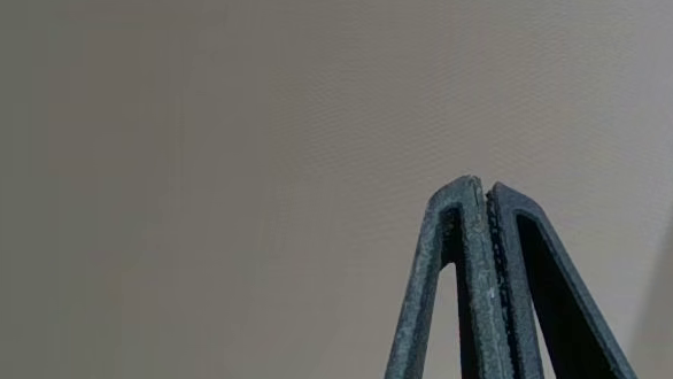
distance from camera to the door @ (255, 97)?
A: 82 cm
B: 48 cm
C: 28 cm
D: 16 cm
B
Tell me the distance between the camera and the surface at (612, 116).
A: 68 cm
B: 47 cm
C: 33 cm
D: 97 cm
B
I'd like the distance from the camera to the surface at (137, 241).
A: 14 cm
B: 35 cm
C: 55 cm
D: 22 cm
C
Which has the larger distance to the camera, the surface at (39, 56) or the surface at (82, 226)?
A: the surface at (39, 56)
B: the surface at (82, 226)
B
What's the spatial distance between the door @ (255, 97) and the surface at (658, 21)?
A: 13 cm
B: 25 cm
B
Say the depth of the surface at (172, 95).
A: 10 cm
B: 103 cm
C: 22 cm
D: 48 cm
D
